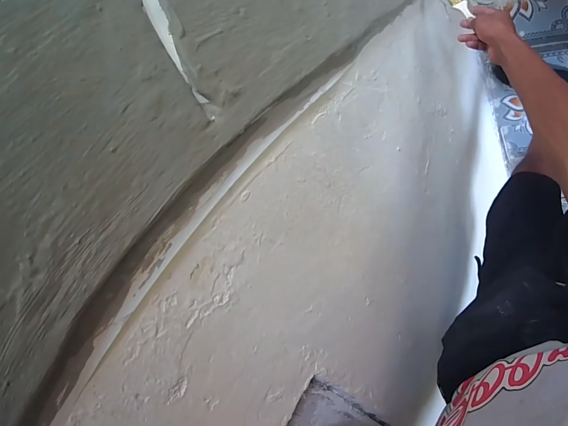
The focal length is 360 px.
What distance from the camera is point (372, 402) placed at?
15.14 inches

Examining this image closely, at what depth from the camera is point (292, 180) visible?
1.014 ft

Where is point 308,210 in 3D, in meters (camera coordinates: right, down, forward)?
(0.022, -0.003, 0.324)

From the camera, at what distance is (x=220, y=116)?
24.2 cm

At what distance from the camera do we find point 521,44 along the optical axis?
351 mm

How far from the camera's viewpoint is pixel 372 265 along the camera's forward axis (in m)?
0.398

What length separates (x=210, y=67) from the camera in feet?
0.760

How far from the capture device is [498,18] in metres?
0.398

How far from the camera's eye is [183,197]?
8.99 inches

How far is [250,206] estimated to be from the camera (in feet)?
0.900

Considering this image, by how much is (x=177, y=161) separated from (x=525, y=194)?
61.5 cm

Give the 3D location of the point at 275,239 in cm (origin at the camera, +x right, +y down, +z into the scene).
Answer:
(-0.7, 2.1, 29.3)

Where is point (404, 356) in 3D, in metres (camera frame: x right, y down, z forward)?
(0.153, 0.202, 0.450)
